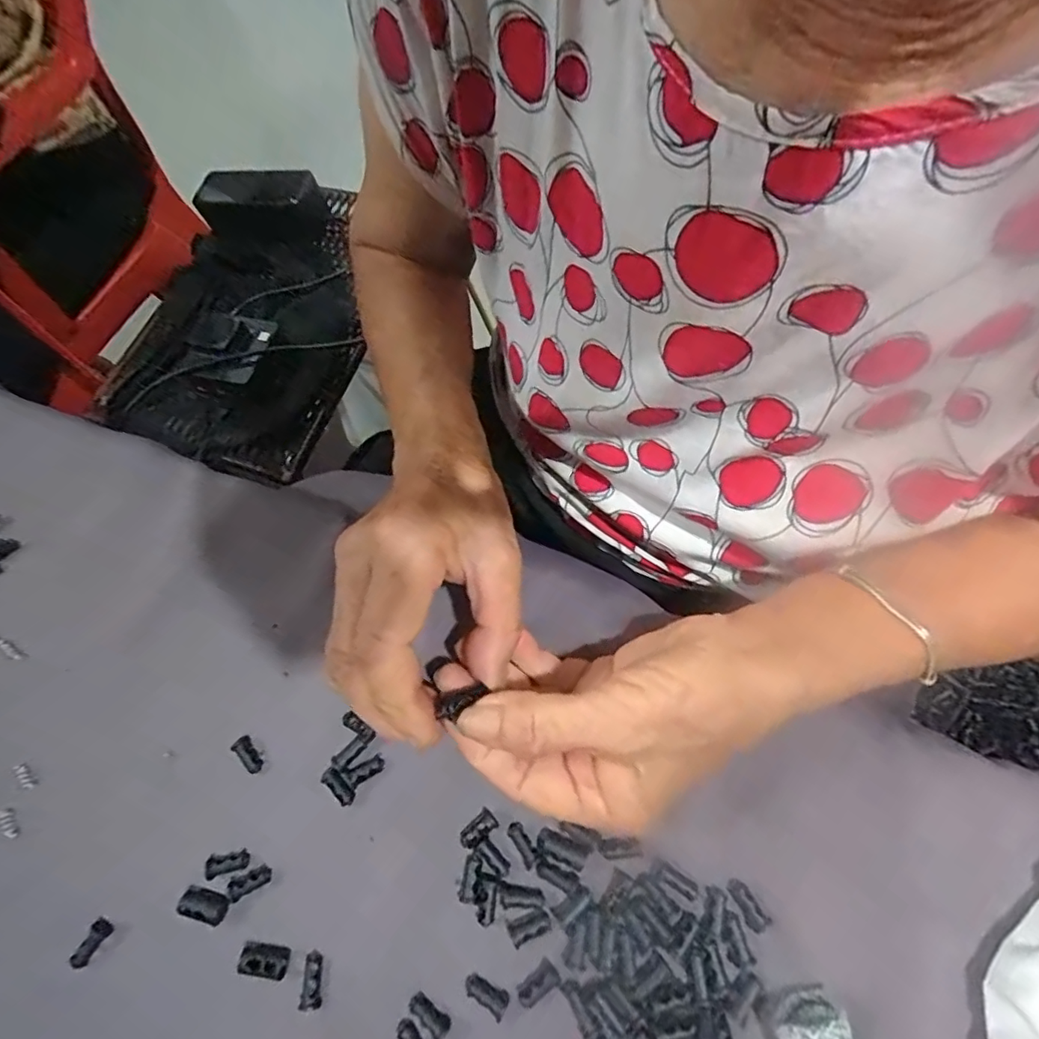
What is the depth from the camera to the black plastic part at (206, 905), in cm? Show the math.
Opposite edges: (180, 897), (227, 913)
Physical size across the line of sight ≈ 2.1 cm
Size in the image = √((227 - 180)² + (913 - 897)²) = 50 px
Focal length ≈ 560 px
Depth = focal length × physical size / size in the image = 560 × 2.1 / 50 = 23.5 cm
